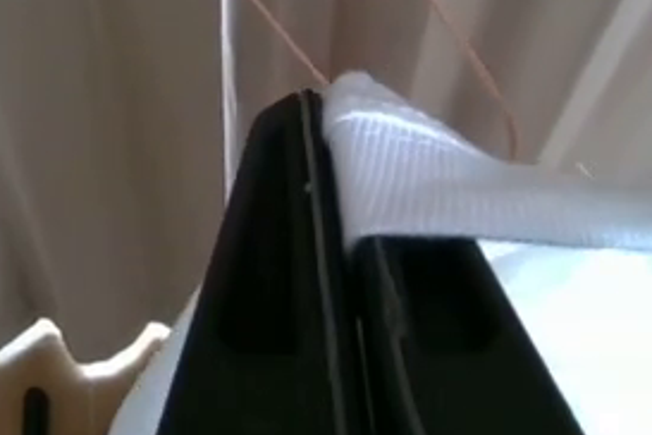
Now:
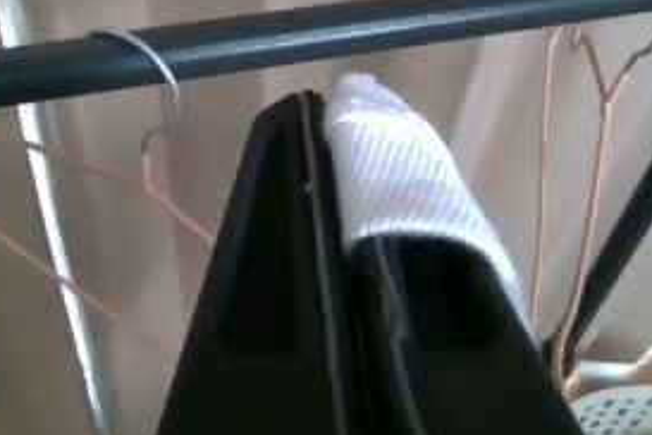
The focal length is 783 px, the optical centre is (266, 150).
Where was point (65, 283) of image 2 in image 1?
[224, 97]
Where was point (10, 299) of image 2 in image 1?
[171, 108]
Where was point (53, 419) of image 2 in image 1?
[188, 235]
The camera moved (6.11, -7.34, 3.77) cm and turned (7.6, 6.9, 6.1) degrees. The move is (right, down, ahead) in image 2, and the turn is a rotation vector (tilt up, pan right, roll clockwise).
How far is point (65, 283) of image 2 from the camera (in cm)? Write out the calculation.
Match in image 1: (224, 97)
Lens distortion: small
Corrected for the turn = (224, 97) rotated by (-7.6, -6.9, -6.1) degrees = (128, 211)
Parallax in y = 211 - 283 = -72 px
Pixels from centre = 211 - 150 = 61 px
Depth = (focal length · move down - pixels from centre · move ahead) / parallax = (783 · (-7.34) - 61 · 3.77) / (-72) = (-5747.22 - 229.97) / (-72) = -5977.19 / (-72) = 83.0 cm
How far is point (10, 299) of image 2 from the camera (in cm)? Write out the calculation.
Match in image 1: (171, 108)
Lens distortion: small
Corrected for the turn = (171, 108) rotated by (-7.6, -6.9, -6.1) degrees = (75, 228)
Parallax in y = 228 - 299 = -71 px
Pixels from centre = 228 - 150 = 78 px
Depth = (focal length · move down - pixels from centre · move ahead) / parallax = (783 · (-7.34) - 78 · 3.77) / (-71) = (-5747.22 - 294.06) / (-71) = -6041.28 / (-71) = 85.1 cm
